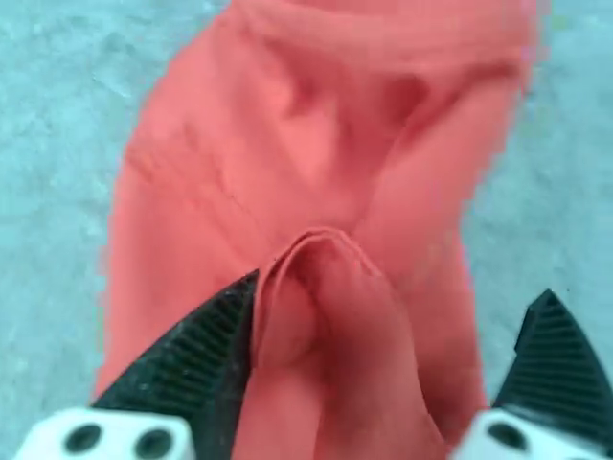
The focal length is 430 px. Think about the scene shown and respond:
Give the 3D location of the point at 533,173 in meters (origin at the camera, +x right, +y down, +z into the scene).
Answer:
(0.086, -0.019, 0.163)

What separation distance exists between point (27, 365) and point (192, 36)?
0.135 metres

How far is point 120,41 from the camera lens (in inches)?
5.33

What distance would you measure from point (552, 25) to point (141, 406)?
0.166 metres

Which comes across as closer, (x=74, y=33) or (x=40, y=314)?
(x=74, y=33)

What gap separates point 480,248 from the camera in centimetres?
17.0

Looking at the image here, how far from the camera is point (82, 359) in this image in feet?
0.546

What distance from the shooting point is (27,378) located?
166 millimetres

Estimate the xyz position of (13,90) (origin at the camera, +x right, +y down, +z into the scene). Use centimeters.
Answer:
(-9.0, -4.2, 13.6)

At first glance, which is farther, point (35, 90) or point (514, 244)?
point (514, 244)

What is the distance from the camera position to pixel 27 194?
146 millimetres

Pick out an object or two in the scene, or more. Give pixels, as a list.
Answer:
- red shirt (288, 163)

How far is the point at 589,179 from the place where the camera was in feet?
0.542

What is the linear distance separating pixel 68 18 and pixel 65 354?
0.117 meters

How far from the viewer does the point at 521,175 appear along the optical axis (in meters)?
0.163

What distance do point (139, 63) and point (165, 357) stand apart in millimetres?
93

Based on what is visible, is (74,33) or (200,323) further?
(74,33)

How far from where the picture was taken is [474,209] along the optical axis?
0.165 m
